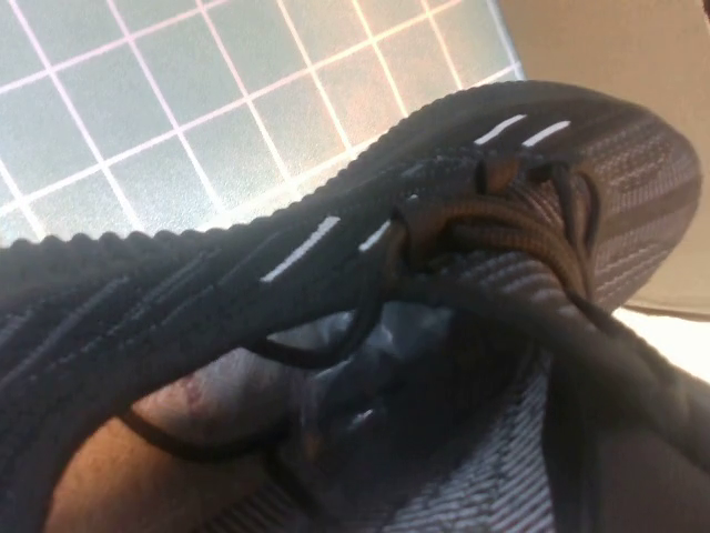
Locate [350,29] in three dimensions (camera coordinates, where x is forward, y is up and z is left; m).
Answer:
(0.374, 0.139, 0.002)

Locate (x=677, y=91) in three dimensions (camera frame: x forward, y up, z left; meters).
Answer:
(0.312, 0.087, -0.149)

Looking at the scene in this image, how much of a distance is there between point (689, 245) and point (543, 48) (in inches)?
5.23

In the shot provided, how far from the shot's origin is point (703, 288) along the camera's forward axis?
14.34 inches

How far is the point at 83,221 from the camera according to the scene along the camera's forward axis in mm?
325

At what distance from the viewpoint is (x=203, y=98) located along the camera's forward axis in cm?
34.5

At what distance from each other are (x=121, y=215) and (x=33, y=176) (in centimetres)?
4.2

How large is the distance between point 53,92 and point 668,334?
1.308 ft

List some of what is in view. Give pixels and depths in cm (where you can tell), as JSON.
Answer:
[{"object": "box wall", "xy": [622, 44], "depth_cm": 32.5}, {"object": "shoe", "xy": [333, 244]}]

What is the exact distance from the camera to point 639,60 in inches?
12.64

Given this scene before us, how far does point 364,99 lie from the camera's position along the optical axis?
1.238ft

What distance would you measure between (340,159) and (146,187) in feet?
0.34

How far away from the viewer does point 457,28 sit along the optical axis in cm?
39.7

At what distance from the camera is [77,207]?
324mm

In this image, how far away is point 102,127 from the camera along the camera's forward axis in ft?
1.08
